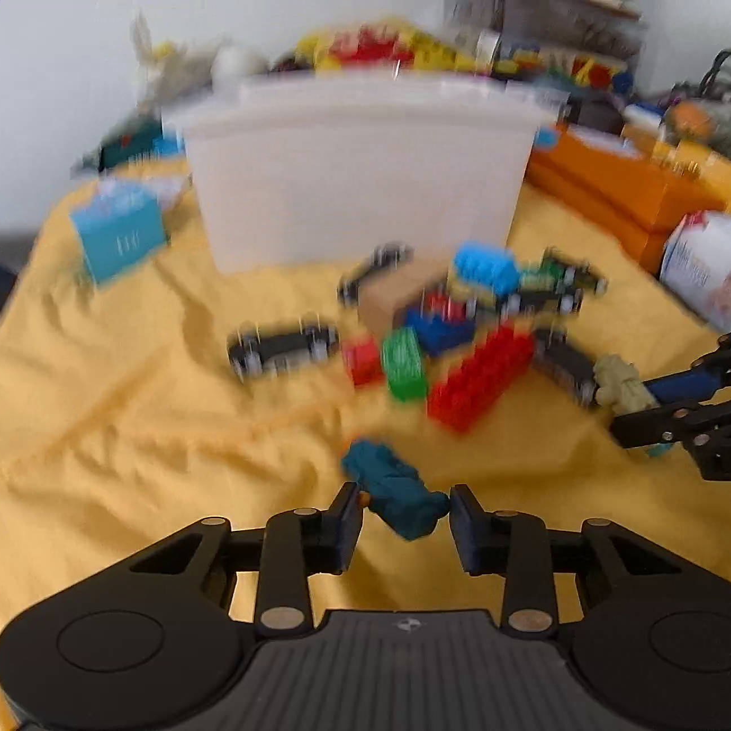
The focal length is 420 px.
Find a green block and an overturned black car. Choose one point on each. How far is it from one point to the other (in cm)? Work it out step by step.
Green block: pixel (404, 363), depth ≈ 21.5 cm
Overturned black car: pixel (279, 349), depth ≈ 22.6 cm
Gap in the image plane ≈ 7.0 cm
Depth gap = 22.6 - 21.5 = 1.1 cm
Straight-line distance = sqrt(gap in the image plane^2 + depth gap^2) = sqrt(7.0^2 + 1.1^2) = 7.1 cm
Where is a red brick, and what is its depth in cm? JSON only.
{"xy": [482, 377], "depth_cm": 21.2}
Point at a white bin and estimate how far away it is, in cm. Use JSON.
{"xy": [358, 175], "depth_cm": 25.2}
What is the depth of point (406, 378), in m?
0.213
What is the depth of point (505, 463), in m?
0.199
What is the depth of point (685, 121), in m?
0.331
